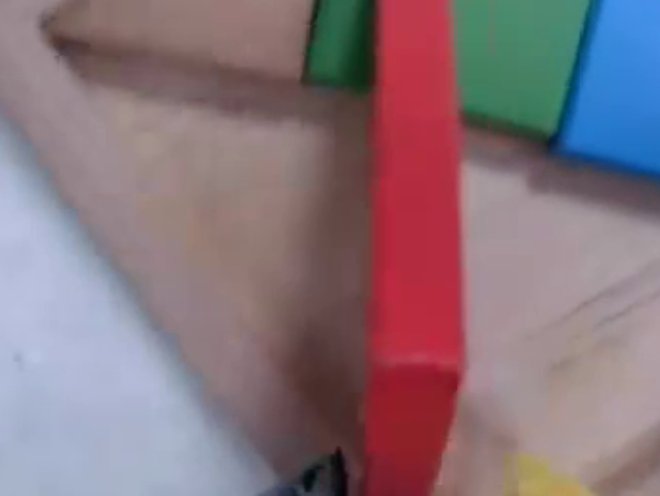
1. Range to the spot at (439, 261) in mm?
Around 79 mm.
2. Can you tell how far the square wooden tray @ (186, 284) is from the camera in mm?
Around 127 mm.
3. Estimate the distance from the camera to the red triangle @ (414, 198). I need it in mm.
Around 84 mm.
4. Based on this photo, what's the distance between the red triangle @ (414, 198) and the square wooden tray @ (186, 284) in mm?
Around 53 mm.
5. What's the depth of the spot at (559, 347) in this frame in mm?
Around 129 mm.
